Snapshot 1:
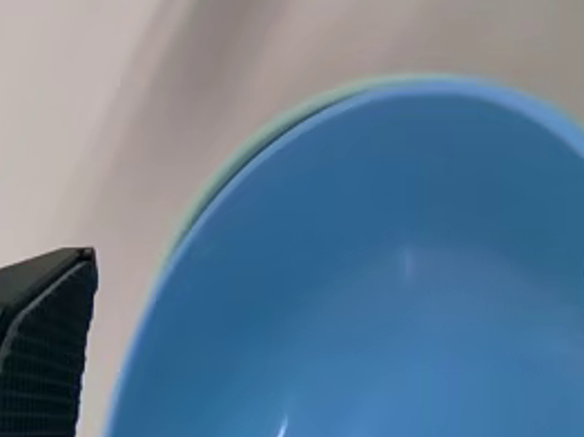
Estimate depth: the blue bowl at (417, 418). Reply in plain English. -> Looks like 0.226 meters.
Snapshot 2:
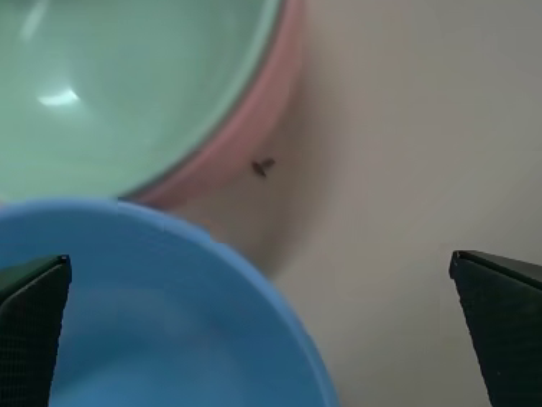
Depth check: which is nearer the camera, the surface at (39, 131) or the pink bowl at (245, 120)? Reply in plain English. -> The pink bowl at (245, 120) is in front.
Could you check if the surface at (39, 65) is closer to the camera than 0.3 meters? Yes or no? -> yes
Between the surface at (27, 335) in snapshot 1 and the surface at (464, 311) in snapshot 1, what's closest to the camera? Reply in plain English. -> The surface at (27, 335) in snapshot 1 is nearer.
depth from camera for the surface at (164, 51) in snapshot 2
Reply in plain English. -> 0.211 meters.
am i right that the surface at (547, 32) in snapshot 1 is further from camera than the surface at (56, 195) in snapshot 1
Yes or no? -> no
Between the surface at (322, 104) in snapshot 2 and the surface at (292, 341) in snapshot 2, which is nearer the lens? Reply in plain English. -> Pretty sure it's the surface at (292, 341) in snapshot 2.
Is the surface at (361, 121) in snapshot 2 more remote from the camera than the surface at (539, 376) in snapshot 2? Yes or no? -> yes
